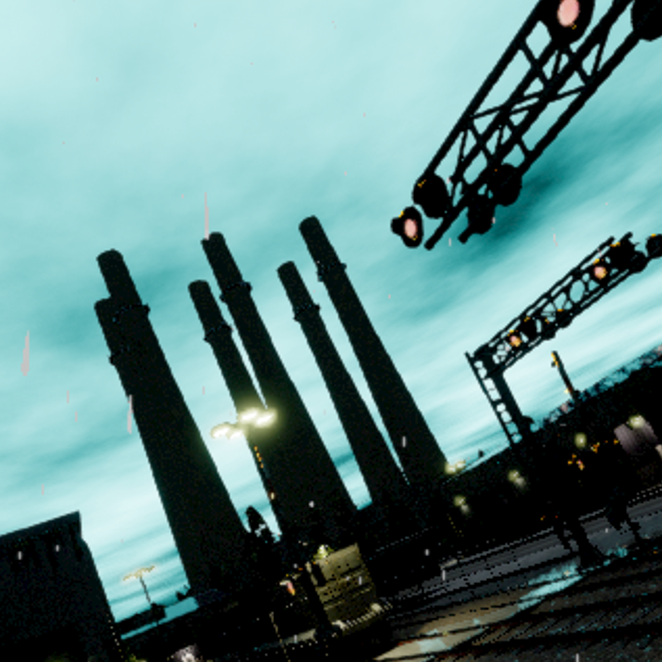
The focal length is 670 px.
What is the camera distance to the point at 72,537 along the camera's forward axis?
155ft

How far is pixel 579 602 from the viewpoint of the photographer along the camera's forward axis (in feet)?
60.0

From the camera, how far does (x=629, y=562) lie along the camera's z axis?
20114 millimetres

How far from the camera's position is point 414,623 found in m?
27.4

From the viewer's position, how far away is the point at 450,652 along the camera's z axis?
57.7ft

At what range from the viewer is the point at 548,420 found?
59236mm

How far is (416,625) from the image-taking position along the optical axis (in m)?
27.1

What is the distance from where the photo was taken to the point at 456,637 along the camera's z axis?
1984cm
